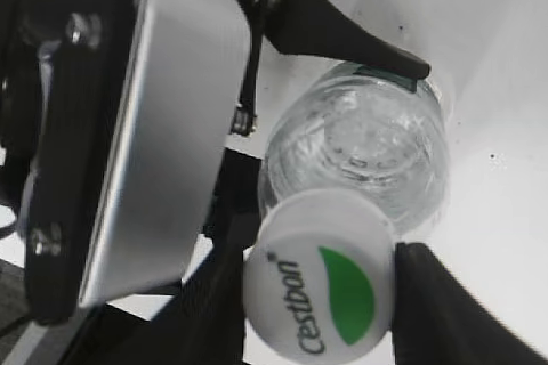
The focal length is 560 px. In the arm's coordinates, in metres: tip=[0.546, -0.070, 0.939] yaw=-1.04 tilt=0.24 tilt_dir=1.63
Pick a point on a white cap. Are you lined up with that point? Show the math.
White cap: at (319, 295)
Spot straight below the gripper: (321, 285)
Gap right in the image ~ 0.002 m
Gap up in the image ~ 0.006 m
Image right, in the arm's axes = (cos(yaw), sin(yaw)) = (cos(-1.04), sin(-1.04)) = (0.506, -0.862)
Image up, in the arm's axes = (-sin(yaw), cos(yaw)) = (0.862, 0.506)
Move = gap right * image right + gap up * image up = 0.002 * (0.506, -0.862) + 0.006 * (0.862, 0.506) = (0.006, 0.001) m
New position = tip + move = (0.546, -0.070) + (0.006, 0.001) = (0.552, -0.069) m
Length of the move = sqrt(0.006**2 + 0.001**2) = 0.006 m
Lined up (within 0.02 m)? 0.006 < 0.02, so yes
